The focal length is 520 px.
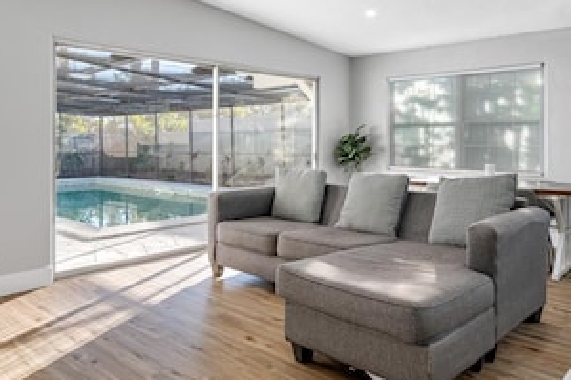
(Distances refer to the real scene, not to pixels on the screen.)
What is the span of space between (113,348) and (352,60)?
5290 millimetres

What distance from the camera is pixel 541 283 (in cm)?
335

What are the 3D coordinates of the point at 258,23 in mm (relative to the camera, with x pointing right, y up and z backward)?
(-312, 1846, -5597)

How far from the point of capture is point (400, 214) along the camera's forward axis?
380 centimetres

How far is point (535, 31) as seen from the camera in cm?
554

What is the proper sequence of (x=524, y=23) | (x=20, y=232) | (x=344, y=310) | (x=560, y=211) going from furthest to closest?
(x=524, y=23), (x=560, y=211), (x=20, y=232), (x=344, y=310)

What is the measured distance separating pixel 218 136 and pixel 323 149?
172cm

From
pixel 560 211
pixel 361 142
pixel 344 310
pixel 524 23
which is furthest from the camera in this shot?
pixel 361 142

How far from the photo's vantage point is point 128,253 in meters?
4.75

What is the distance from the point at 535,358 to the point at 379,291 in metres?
1.10

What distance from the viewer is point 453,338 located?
2.40 meters

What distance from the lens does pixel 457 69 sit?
6.11 m

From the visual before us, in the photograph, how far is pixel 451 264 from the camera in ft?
9.43

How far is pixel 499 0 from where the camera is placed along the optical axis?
4654mm

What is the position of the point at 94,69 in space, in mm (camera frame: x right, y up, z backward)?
(-1667, 1048, -4295)

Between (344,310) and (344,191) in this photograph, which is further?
(344,191)

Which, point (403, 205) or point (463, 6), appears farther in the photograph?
point (463, 6)

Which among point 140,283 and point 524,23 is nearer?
point 140,283

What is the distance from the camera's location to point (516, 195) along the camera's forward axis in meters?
3.57

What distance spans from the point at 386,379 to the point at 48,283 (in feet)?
8.82

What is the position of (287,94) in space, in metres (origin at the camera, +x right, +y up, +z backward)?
(0.00, 1.19, -6.34)

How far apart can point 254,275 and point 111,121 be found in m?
2.03

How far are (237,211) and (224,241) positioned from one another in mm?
334
